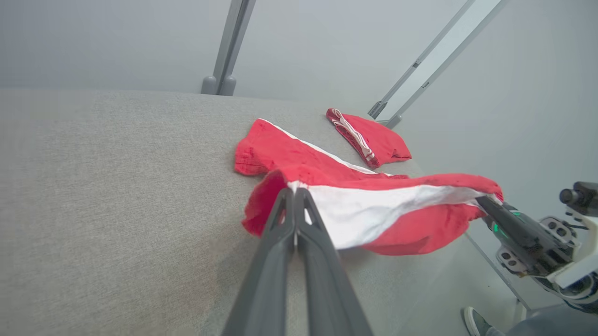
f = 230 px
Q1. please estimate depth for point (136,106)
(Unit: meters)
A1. roughly 0.322 meters

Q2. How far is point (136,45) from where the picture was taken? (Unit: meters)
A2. roughly 0.506 meters

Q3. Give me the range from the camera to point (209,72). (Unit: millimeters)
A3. roughly 664 millimeters

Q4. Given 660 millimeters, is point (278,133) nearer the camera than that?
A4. yes

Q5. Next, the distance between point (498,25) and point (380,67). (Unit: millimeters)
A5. roughly 511 millimeters

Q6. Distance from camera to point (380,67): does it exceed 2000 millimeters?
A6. no

